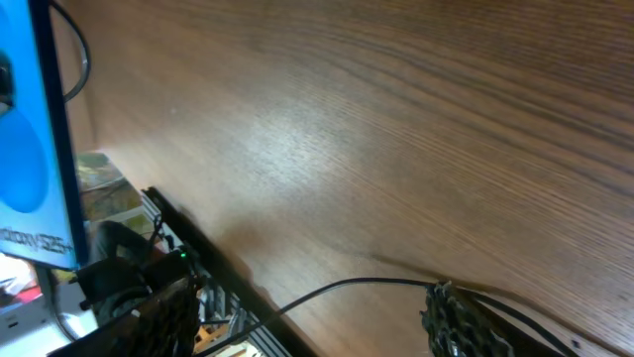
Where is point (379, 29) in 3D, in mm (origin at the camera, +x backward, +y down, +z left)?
(-210, -98, -43)

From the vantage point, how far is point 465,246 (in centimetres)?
21.2

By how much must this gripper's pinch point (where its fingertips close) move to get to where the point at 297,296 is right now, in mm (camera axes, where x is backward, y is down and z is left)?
(-276, 101, 19)

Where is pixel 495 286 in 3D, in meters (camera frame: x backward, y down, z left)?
(-0.205, 0.069, -0.116)

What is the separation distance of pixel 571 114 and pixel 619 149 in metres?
0.025

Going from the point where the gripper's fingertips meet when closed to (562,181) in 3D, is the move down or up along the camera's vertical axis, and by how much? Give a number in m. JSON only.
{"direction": "up", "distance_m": 0.033}

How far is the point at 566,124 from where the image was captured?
157 mm

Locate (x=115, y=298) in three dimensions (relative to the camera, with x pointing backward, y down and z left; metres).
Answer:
(-0.401, 0.152, 0.250)

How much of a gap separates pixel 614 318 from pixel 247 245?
1.157ft

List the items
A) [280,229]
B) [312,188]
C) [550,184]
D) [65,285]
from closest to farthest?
1. [550,184]
2. [312,188]
3. [280,229]
4. [65,285]

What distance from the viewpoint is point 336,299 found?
323 millimetres

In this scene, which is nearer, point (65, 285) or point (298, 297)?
point (298, 297)

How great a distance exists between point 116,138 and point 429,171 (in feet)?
2.322

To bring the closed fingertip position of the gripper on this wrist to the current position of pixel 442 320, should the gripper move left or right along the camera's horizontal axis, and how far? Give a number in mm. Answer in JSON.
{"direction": "right", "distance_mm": 34}

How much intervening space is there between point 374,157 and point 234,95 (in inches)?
7.16

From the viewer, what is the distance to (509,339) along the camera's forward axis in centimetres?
6.1

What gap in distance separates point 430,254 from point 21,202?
0.800ft

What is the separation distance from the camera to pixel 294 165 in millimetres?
307

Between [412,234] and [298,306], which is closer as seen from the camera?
[412,234]

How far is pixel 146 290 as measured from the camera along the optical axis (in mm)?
429

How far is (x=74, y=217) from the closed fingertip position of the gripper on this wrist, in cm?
12.3

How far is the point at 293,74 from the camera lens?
10.83 inches

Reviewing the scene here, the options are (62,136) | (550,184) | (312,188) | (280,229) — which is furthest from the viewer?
(280,229)

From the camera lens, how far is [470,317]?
0.233 ft

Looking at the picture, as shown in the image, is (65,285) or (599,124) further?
(65,285)

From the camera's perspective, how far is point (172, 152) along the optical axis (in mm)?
503

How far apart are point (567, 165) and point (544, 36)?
6.5 centimetres
